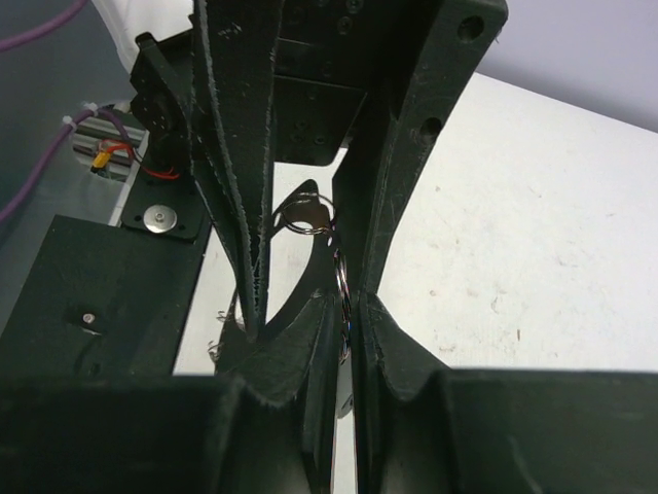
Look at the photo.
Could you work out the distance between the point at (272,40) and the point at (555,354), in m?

about 0.493 m

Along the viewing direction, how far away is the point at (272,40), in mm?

about 116 mm

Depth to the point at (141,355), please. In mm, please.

about 383 mm

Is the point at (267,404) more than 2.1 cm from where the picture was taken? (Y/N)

Y

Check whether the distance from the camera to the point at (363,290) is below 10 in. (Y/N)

Y

